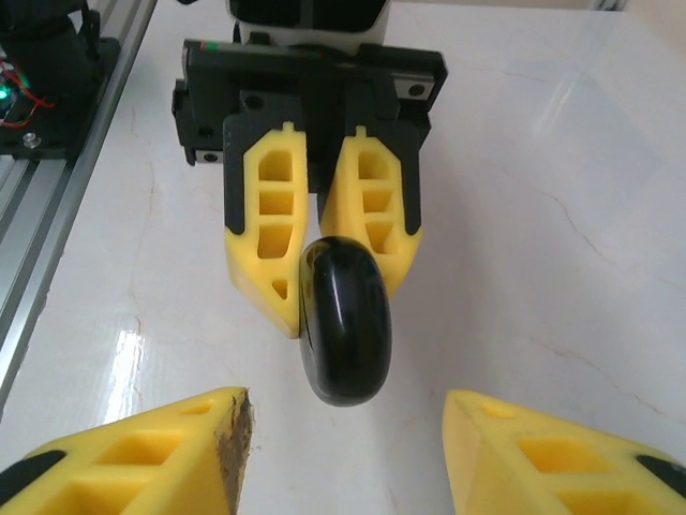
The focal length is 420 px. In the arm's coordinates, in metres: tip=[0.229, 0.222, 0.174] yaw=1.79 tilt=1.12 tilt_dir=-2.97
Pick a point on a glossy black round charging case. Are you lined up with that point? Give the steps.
Glossy black round charging case: pixel (345, 323)
Where the gripper would land if it went straight down: (314, 503)
Error right in the image ≈ 0.000 m
Error up in the image ≈ 0.022 m
Image right, in the arm's axes = (cos(yaw), sin(yaw)) = (cos(1.79), sin(1.79)) = (-0.217, 0.976)
Image up, in the arm's axes = (-sin(yaw), cos(yaw)) = (-0.976, -0.217)
Move = error right × image right + error up × image up = 0.000 × (-0.217, 0.976) + 0.022 × (-0.976, -0.217) = (-0.021, -0.005) m
Target = tip + move = (0.229, 0.222) + (-0.021, -0.005) = (0.208, 0.217) m
Distance to move = √((-0.021)² + (-0.005)²) = 0.022 m
Lined up (within 0.02 m)? 0.022 ≥ 0.02, so no
